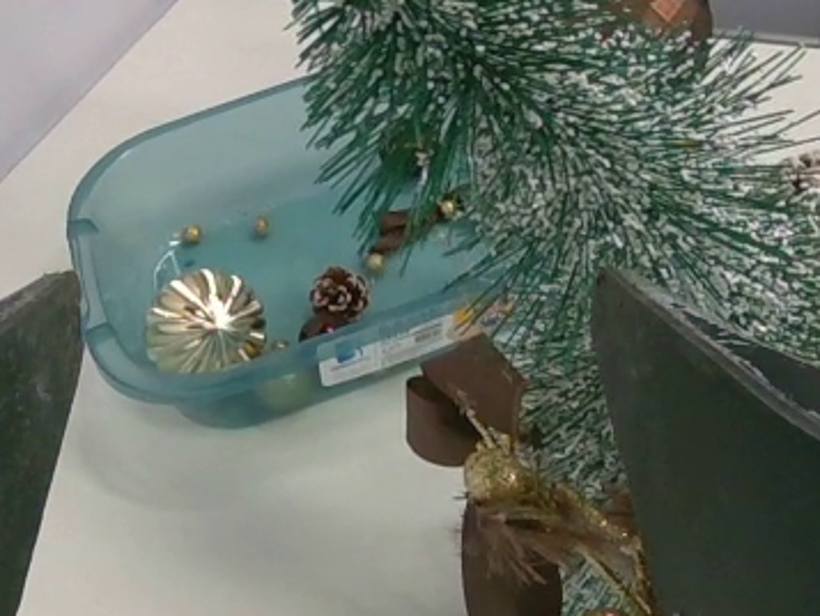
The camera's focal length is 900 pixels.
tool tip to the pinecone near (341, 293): 0.444 m
